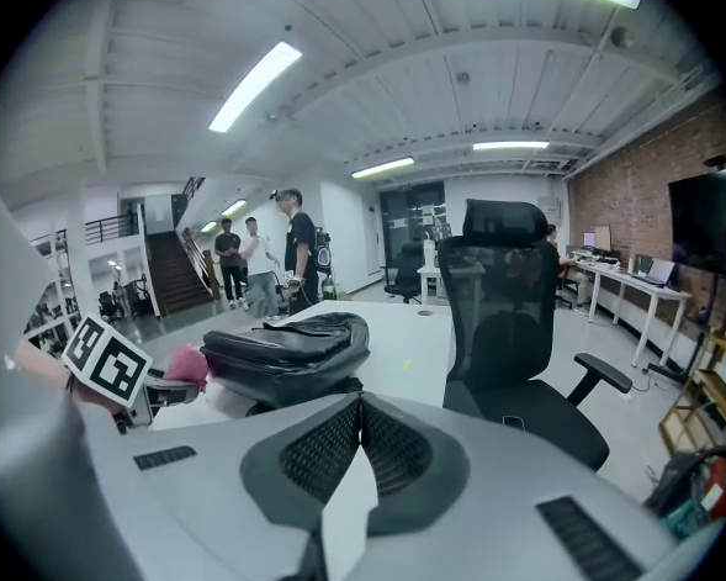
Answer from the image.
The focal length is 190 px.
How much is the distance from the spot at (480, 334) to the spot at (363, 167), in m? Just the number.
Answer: 3.88
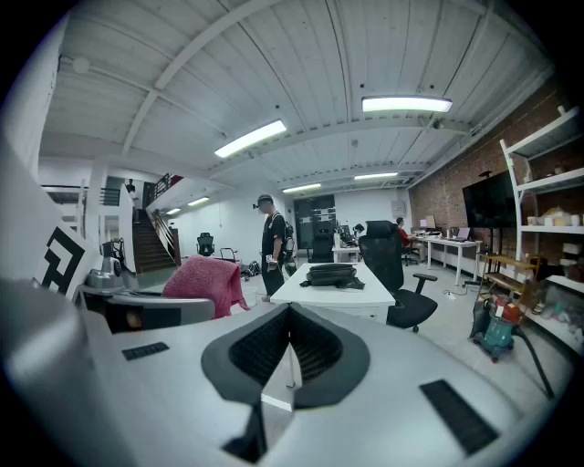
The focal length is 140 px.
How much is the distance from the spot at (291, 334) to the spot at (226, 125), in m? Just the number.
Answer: 2.66
